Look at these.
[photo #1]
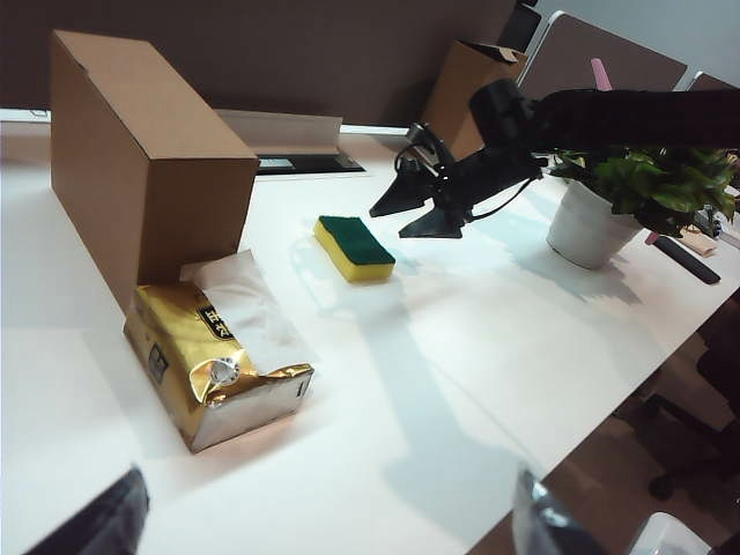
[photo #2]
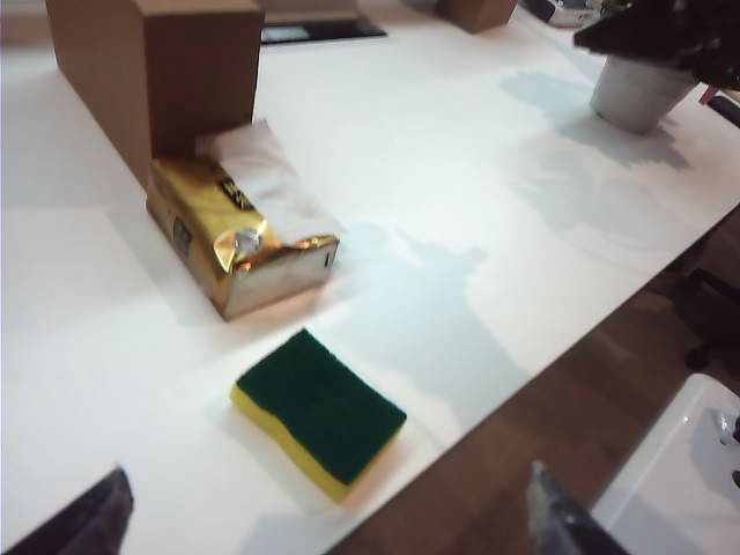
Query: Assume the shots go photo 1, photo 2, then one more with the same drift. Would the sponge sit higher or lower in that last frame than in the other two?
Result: Lower
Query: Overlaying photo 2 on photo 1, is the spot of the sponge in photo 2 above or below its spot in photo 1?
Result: Below
